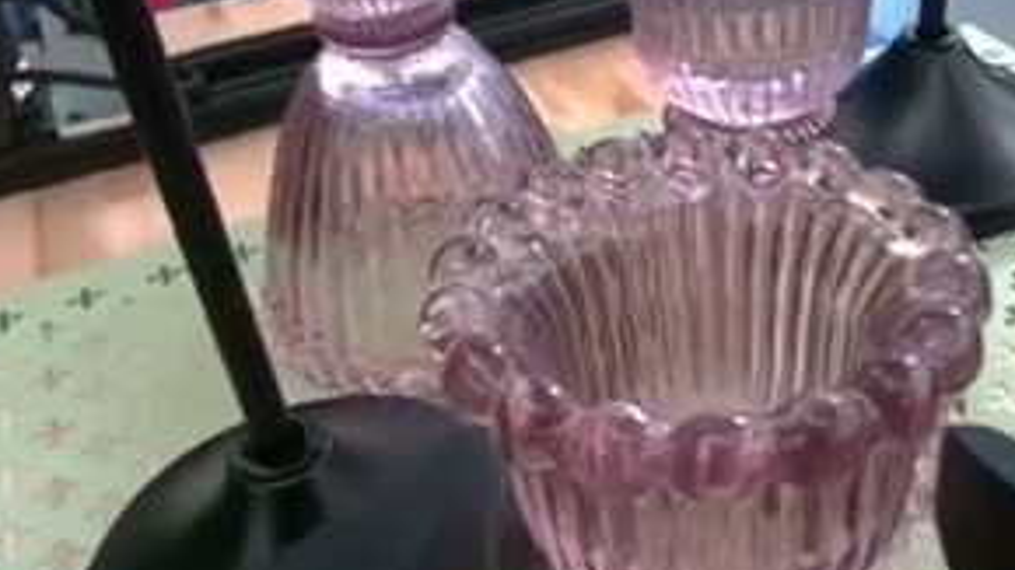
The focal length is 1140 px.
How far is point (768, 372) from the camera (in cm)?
12.4
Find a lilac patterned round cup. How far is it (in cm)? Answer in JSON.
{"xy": [705, 305], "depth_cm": 12.4}
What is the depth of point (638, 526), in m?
0.096
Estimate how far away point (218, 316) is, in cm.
13.9
